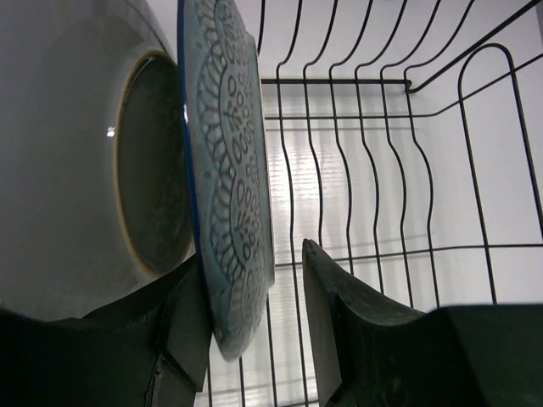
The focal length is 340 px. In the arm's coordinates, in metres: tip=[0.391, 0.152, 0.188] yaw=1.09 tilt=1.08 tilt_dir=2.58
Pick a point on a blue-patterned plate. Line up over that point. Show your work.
Blue-patterned plate: at (226, 236)
Going straight down, the gripper lands at: (240, 262)
Offset right in the image ≈ -0.016 m
Offset up in the image ≈ 0.000 m
Image right, in the arm's axes = (cos(yaw), sin(yaw)) = (cos(1.09), sin(1.09)) = (0.462, 0.887)
Image up, in the arm's axes = (-sin(yaw), cos(yaw)) = (-0.887, 0.462)
Move = offset right × image right + offset up × image up = -0.016 × (0.462, 0.887) + 0.000 × (-0.887, 0.462) = (-0.007, -0.014) m
Goal = tip + move = (0.391, 0.152) + (-0.007, -0.014) = (0.384, 0.138) m
Distance to move = √((-0.007)² + (-0.014)²) = 0.016 m
Lined up already (within 0.02 m)? 0.016 < 0.02, so yes
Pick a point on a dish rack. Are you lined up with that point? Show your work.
Dish rack: at (402, 103)
Going straight down, the gripper lands at: (240, 262)
Offset right in the image ≈ 0.167 m
Offset up in the image ≈ 0.163 m
Image right, in the arm's axes = (cos(yaw), sin(yaw)) = (cos(1.09), sin(1.09)) = (0.462, 0.887)
Image up, in the arm's axes = (-sin(yaw), cos(yaw)) = (-0.887, 0.462)
Move = offset right × image right + offset up × image up = 0.167 × (0.462, 0.887) + 0.163 × (-0.887, 0.462) = (-0.067, 0.223) m
Goal = tip + move = (0.391, 0.152) + (-0.067, 0.223) = (0.324, 0.375) m
Distance to move = √((-0.067)² + 0.223²) = 0.233 m
Lined up (within 0.02 m)? 0.233 ≥ 0.02, so no
